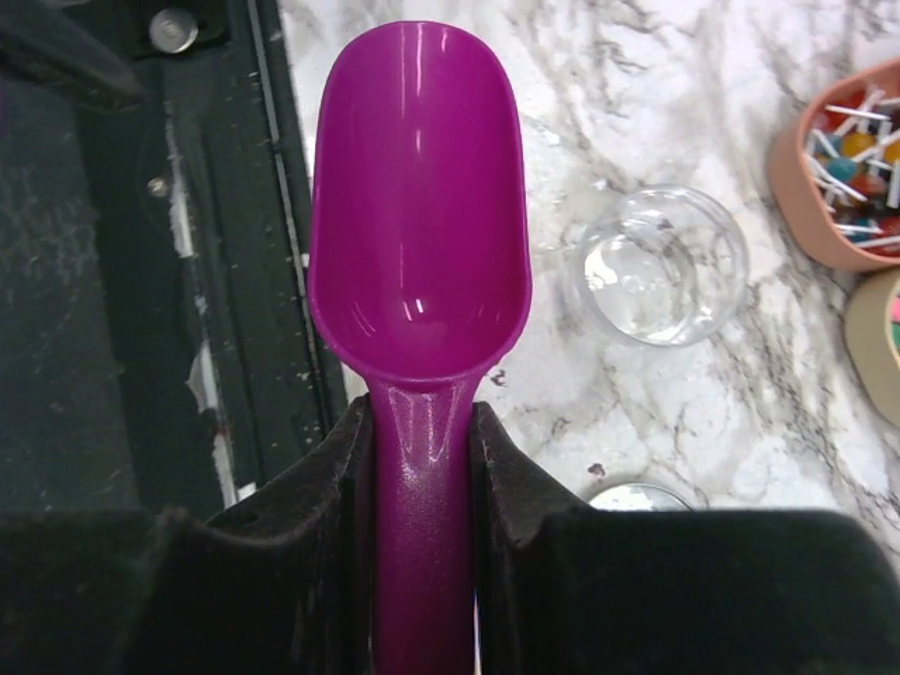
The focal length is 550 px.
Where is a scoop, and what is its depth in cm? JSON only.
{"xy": [419, 273], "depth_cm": 15.3}
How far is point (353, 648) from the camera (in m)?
0.091
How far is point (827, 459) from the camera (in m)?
0.318
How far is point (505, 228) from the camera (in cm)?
15.0
